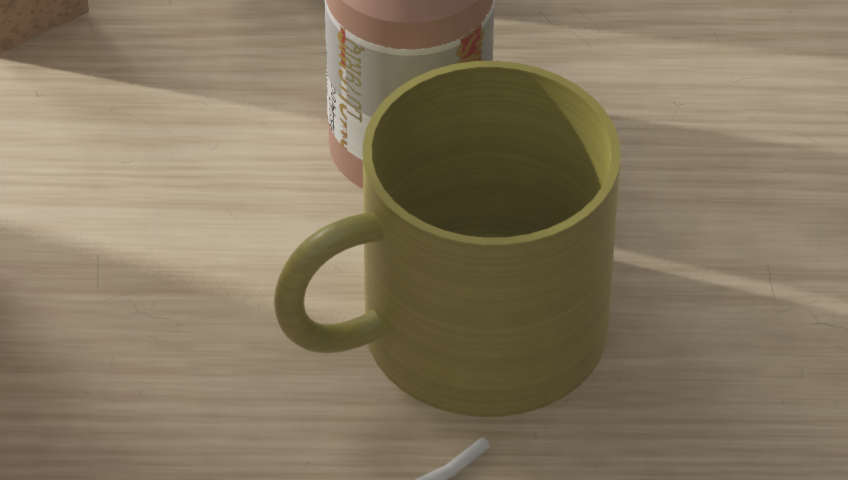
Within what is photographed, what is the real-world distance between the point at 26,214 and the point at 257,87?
103 millimetres

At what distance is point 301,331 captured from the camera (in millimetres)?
1040

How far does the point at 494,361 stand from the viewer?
41.05 inches

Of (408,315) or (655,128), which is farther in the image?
(655,128)

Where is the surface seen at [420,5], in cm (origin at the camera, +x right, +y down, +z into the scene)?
(-0.1, -7.9, 106.8)

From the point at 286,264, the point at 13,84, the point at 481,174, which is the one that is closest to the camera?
the point at 286,264

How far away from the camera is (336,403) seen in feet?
3.502

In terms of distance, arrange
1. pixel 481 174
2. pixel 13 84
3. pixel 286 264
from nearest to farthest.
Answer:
1. pixel 286 264
2. pixel 481 174
3. pixel 13 84

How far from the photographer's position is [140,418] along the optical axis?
1063 mm

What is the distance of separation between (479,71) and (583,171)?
0.050m

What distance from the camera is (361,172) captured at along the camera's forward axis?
3.708 ft

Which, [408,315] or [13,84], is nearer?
[408,315]

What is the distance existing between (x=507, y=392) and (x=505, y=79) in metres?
0.105

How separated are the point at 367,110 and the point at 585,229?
12.3 cm

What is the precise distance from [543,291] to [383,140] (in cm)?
7.7

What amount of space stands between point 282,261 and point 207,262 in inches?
1.04

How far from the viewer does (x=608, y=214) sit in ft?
3.366

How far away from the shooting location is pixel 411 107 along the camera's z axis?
1.056 meters

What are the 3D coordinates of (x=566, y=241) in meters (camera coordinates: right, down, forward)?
(0.046, 0.000, 1.011)

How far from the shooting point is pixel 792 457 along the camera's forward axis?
3.452 ft

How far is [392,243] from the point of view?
1023mm

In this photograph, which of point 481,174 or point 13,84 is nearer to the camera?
point 481,174

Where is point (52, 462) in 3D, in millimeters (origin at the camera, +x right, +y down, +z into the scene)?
(-124, 74, 1049)
